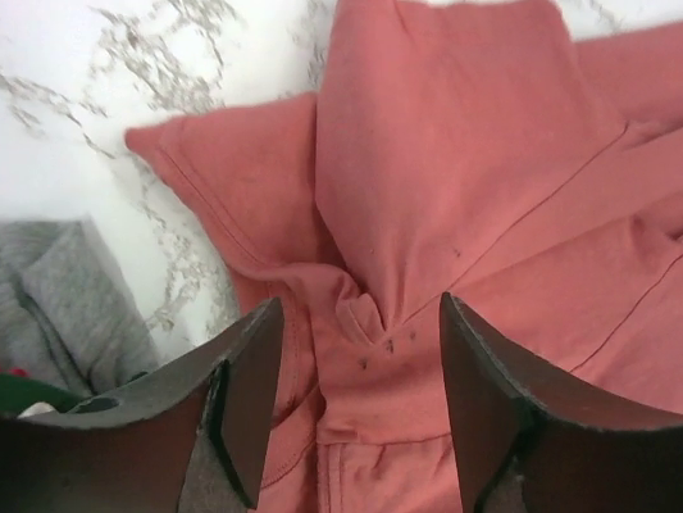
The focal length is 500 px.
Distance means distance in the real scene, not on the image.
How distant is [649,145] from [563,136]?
48 millimetres

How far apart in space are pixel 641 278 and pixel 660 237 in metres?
0.026

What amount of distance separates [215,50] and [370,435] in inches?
7.91

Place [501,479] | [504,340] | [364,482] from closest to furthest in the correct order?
1. [501,479]
2. [504,340]
3. [364,482]

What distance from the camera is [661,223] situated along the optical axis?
0.284 meters

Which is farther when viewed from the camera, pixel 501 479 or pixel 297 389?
pixel 297 389

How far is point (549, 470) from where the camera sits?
6.2cm

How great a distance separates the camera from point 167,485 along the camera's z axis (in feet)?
0.216

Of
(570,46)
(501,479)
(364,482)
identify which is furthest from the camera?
(570,46)

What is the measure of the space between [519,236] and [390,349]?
8.6 centimetres

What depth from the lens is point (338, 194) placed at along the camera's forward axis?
223 mm

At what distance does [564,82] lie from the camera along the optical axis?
273 millimetres

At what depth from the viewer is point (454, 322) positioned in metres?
0.126

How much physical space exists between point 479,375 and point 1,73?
0.249 m

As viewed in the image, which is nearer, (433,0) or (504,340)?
(504,340)

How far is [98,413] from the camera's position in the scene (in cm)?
7.1

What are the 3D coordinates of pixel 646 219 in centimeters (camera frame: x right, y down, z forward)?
(17.7, -2.1, 28.2)

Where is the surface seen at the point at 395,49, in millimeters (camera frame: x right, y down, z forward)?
(27, -102, 245)

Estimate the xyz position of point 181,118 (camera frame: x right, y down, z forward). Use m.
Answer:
(-0.070, -0.061, 0.222)

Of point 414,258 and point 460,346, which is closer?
point 460,346

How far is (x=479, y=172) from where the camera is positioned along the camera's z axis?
0.811ft

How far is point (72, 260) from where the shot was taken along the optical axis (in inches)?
8.15

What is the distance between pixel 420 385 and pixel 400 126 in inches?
4.74
